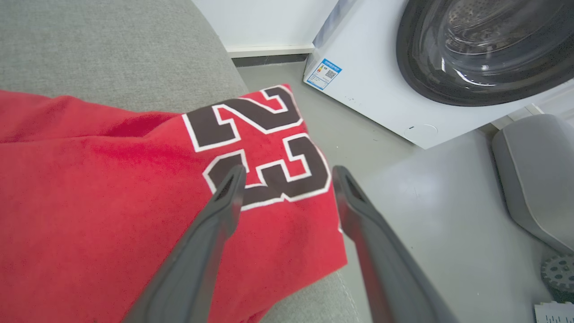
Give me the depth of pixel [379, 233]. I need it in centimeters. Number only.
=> 7.0
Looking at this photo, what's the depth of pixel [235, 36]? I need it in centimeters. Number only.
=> 55.5
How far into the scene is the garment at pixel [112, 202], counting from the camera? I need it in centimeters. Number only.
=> 12.3
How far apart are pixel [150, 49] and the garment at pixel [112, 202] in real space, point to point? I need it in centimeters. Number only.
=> 13.3
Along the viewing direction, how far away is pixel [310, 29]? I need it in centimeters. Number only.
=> 65.4
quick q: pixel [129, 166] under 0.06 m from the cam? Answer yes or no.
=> no
